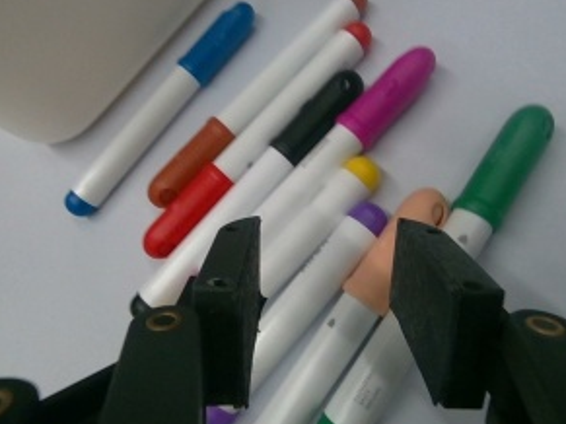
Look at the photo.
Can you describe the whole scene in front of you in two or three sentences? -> Nine capped markers with white barrels lie loosely side by side on a pale, plain surface, with caps in blue, brown, red, black, magenta, yellow, purple, peach and green. Part of a smooth, off-white object with a rounded corner shows at the upper left. My two black gripper fingers reach in from the bottom, in front of some of the markers.
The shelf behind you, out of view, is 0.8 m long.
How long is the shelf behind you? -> The shelf behind me is 0.8 m long.
Please tell me the depth of the blue-capped marker located at 166,94 as seen from the camera. Use a full sentence. -> Measured from the camera, the blue-capped marker located at 166,94 is 21 cm away.
camera-to-point 133,55 minus camera-to-green-capped marker located at 500,166? Use a full sentence. -> The depth offset of point 133,55 relative to the green-capped marker located at 500,166 is 8 cm.
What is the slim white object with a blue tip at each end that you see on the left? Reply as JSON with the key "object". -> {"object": "marker"}
How far away from the viewer does point 329,74 sit? Use a full sentence. -> In camera coordinates, point 329,74 has a depth of 18 cm.
Let me check the distance from the purple-capped marker located at 331,253 to the green-capped marker located at 500,166. Use a full sentence. -> The purple-capped marker located at 331,253 and the green-capped marker located at 500,166 are 7 cm apart.
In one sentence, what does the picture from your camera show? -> It shows a group of white-barrelled markers with different coloured caps lying on a pale surface, with my black gripper fingers in the foreground.
